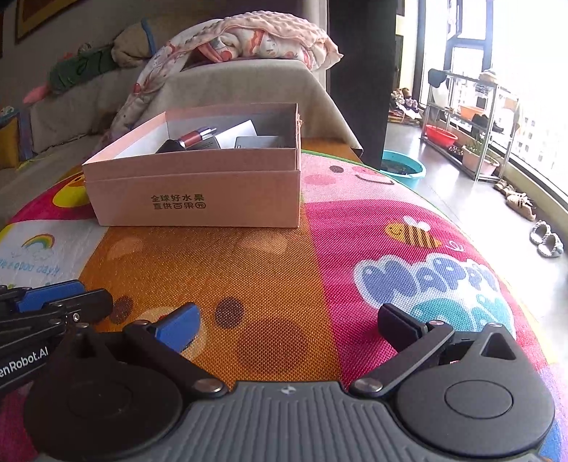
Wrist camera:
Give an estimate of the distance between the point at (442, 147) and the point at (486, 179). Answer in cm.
Around 60.6cm, point to point.

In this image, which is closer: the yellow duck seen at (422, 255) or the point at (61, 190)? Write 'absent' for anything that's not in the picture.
absent

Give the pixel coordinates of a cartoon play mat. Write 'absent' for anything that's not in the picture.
(248, 273)

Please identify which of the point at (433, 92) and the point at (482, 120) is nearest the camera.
It's the point at (482, 120).

